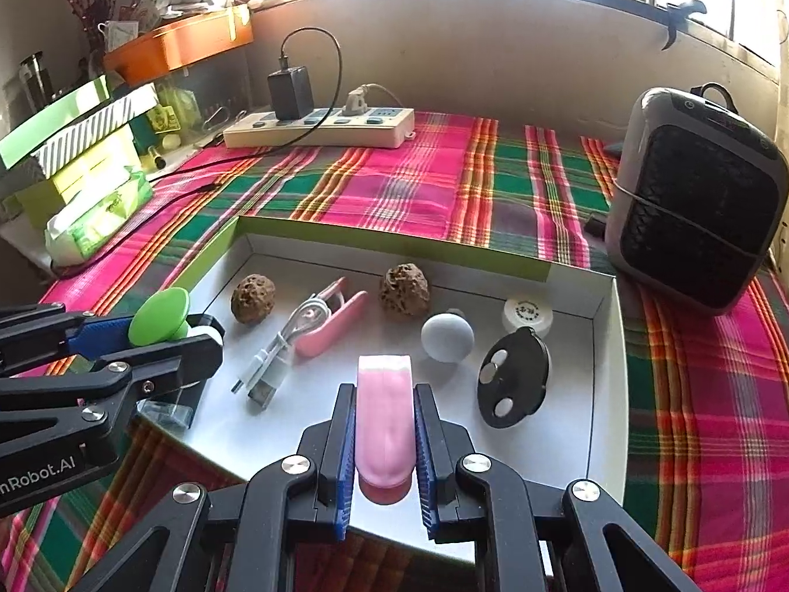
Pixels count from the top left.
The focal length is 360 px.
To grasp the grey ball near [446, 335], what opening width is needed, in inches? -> Roughly 1.0in
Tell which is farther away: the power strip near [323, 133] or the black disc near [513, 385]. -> The power strip
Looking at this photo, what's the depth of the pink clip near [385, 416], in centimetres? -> Roughly 10.2cm
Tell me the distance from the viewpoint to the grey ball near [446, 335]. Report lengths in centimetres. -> Roughly 16.6cm
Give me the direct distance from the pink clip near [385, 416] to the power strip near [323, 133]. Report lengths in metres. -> Roughly 0.368m
